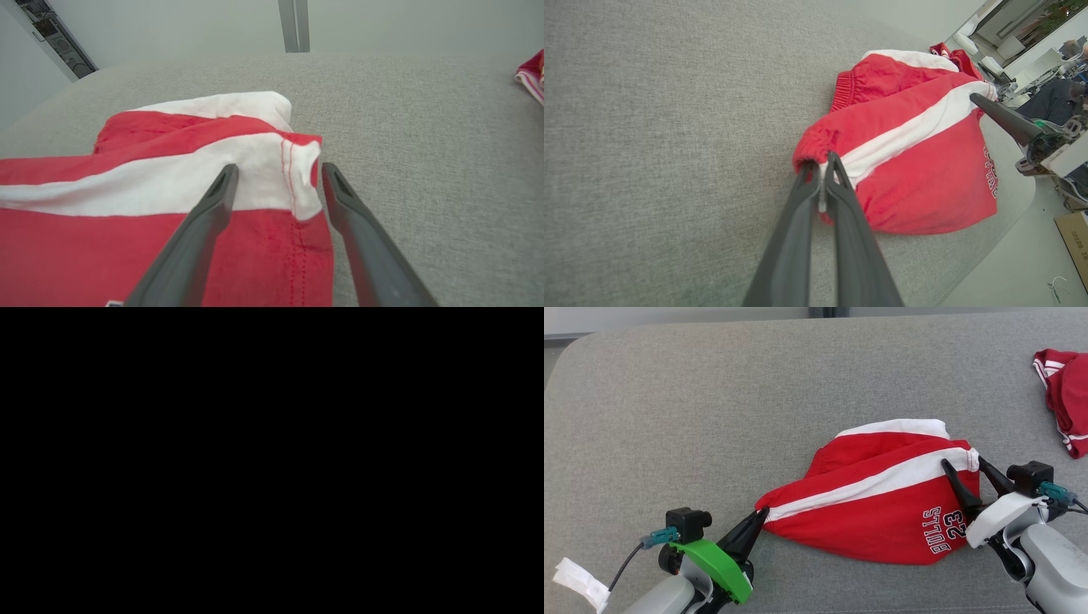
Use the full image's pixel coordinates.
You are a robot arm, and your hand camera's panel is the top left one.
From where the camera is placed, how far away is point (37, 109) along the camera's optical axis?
1.343 feet

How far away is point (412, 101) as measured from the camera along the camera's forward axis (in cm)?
20.0

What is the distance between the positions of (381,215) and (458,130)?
106 mm

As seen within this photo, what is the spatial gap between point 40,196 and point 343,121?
24.7 centimetres

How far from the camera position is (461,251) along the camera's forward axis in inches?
4.46

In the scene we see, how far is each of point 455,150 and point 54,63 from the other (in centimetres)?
117.5

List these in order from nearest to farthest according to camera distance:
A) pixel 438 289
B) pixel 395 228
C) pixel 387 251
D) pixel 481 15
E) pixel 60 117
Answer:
1. pixel 387 251
2. pixel 438 289
3. pixel 395 228
4. pixel 60 117
5. pixel 481 15

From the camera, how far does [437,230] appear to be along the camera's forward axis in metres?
0.123

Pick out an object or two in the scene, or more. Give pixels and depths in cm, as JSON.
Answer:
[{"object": "grey fabric-covered desk", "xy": [425, 127], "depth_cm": 17.5}]

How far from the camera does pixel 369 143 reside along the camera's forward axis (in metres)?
0.173

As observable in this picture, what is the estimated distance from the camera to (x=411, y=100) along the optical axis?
0.660 feet

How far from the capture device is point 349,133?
183 mm

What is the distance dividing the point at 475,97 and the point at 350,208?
0.690 feet

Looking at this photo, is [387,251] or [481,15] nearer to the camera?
[387,251]

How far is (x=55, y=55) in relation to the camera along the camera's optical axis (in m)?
0.742

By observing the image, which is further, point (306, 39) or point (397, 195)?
point (306, 39)

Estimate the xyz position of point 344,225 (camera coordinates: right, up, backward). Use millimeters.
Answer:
(28, -27, -79)

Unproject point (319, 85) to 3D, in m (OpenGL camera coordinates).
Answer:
(0.056, 0.078, -0.244)
